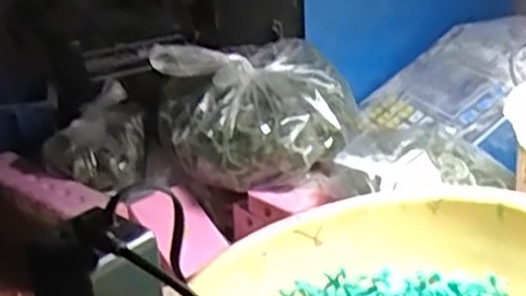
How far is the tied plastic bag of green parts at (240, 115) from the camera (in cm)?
61.3
